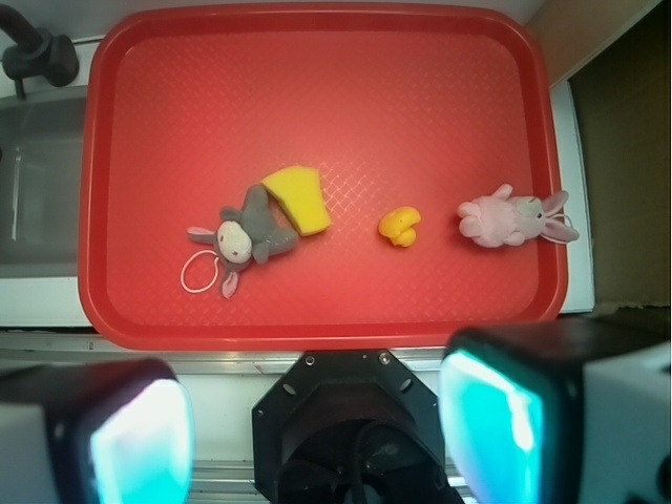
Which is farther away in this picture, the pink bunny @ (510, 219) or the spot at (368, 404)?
the pink bunny @ (510, 219)
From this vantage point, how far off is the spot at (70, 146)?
approximately 30.5 centimeters
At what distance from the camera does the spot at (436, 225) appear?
approximately 29.6 centimeters
